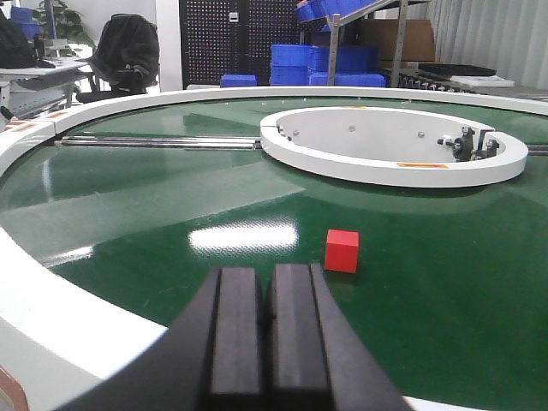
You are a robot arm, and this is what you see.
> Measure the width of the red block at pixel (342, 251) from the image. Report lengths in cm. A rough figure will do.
4 cm
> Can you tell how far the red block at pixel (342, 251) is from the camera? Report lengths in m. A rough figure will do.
0.47 m
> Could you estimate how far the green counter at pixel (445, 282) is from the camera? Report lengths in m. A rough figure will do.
0.46 m
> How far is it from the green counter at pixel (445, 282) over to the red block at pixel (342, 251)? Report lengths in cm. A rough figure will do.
12 cm
